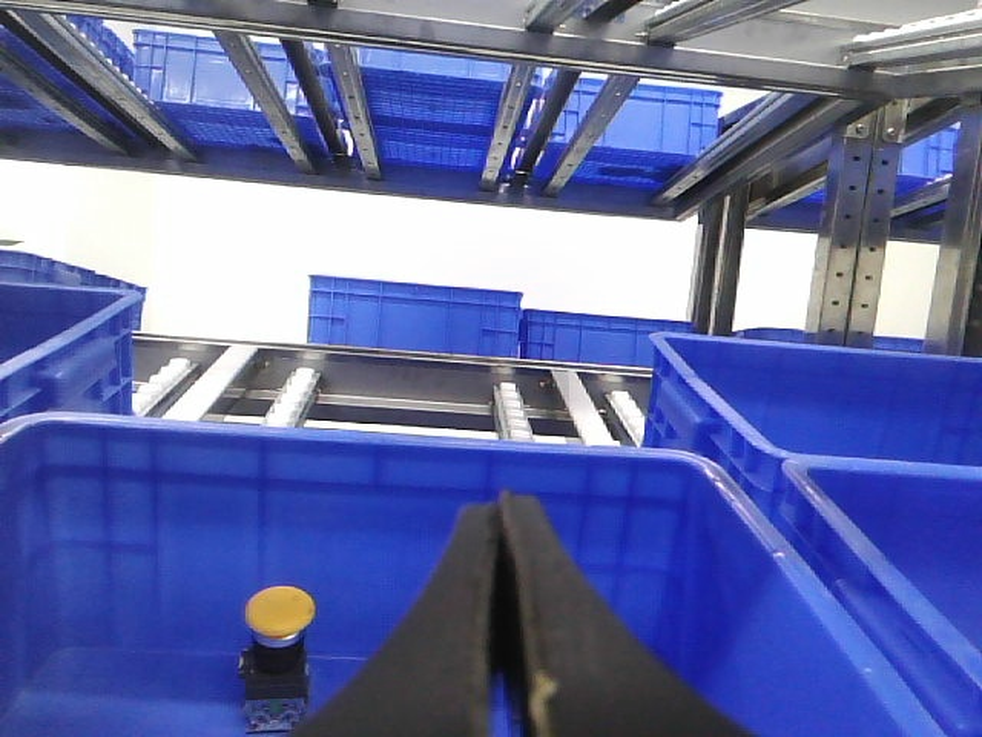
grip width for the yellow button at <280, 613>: 4 cm.
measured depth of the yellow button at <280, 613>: 41 cm.
